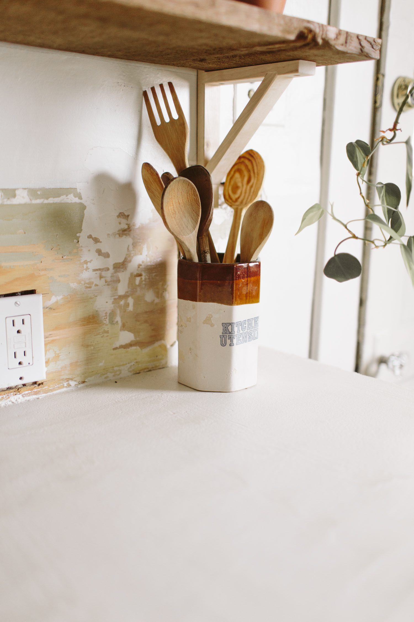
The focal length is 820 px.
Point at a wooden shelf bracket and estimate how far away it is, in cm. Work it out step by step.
Location: (250, 111)
Edge pixels: (199, 163), (292, 60)
Size in pixels = √((292 - 199)² + (163 - 60)²) = 139 px
True size ≈ 17.0 cm
Depth = focal length · true size / size in pixels = 820 · 17.0 / 139 = 100.3 cm
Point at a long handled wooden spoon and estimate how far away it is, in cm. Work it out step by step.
Location: (241, 193)
Edge pixels: (225, 262), (251, 149)
Size in pixels = √((251 - 225)² + (262 - 149)²) = 116 px
True size ≈ 15.2 cm
Depth = focal length · true size / size in pixels = 820 · 15.2 / 116 = 107.4 cm
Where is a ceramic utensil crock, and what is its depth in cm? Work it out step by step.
Location: (218, 325)
Edge pixels: (217, 390), (218, 264)
Size in pixels = √((218 - 217)² + (390 - 264)²) = 126 px
True size ≈ 15.1 cm
Depth = focal length · true size / size in pixels = 820 · 15.1 / 126 = 98.3 cm
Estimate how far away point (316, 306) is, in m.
1.364
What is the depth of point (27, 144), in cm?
91.9
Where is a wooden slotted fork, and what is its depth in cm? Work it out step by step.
Location: (169, 128)
Edge pixels: (159, 85), (182, 170)
Size in pixels = √((182 - 159)² + (170 - 85)²) = 88 px
True size ≈ 10.9 cm
Depth = focal length · true size / size in pixels = 820 · 10.9 / 88 = 101.6 cm
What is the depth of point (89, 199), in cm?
98.1
